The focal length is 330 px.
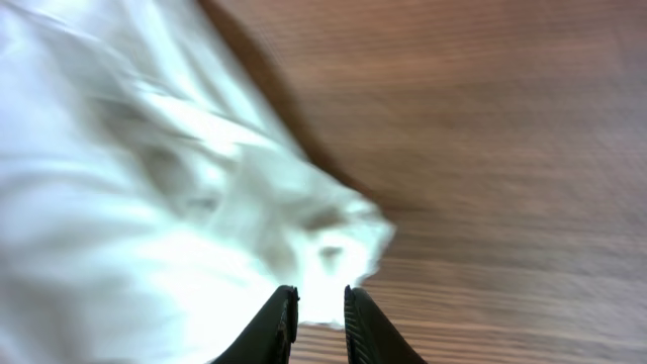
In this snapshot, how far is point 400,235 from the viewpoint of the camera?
6.41 inches

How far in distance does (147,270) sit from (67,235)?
0.059m

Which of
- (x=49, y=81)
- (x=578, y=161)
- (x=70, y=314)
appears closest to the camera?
(x=578, y=161)

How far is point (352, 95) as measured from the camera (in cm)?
15.5

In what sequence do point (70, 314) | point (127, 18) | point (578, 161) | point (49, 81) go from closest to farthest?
point (578, 161), point (127, 18), point (49, 81), point (70, 314)

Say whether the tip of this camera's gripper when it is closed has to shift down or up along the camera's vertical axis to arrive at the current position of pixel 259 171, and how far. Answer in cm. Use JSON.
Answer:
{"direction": "up", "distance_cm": 4.0}

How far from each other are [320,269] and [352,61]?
0.347 feet

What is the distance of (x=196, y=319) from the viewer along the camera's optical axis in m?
0.202

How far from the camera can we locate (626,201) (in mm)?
138

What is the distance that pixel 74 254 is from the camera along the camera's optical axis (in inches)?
8.29

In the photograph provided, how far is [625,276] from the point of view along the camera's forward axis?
0.472ft

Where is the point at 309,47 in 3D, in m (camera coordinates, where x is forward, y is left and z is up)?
(0.155, 0.005, 0.063)

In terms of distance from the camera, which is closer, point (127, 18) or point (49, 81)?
point (127, 18)

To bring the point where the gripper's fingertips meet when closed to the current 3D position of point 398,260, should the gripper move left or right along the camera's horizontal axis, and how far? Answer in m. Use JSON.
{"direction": "right", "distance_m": 0.040}

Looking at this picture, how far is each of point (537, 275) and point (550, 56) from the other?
0.320 ft

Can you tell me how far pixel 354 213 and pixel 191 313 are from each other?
4.84 inches

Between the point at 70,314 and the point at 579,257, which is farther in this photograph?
the point at 70,314

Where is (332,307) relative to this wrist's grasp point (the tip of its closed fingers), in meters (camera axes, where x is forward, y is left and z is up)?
(0.082, -0.006, -0.034)

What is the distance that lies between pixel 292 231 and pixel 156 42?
119 mm

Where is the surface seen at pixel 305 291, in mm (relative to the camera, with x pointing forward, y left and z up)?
(178, 8, -60)

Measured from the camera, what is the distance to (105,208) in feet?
0.645

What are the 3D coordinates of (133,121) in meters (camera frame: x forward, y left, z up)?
(0.180, 0.103, 0.033)

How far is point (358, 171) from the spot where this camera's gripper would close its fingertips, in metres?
0.080

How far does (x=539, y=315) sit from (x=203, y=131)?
190 millimetres

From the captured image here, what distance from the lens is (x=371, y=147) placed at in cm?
15.8

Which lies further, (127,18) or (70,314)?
(70,314)

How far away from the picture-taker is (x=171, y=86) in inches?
6.66
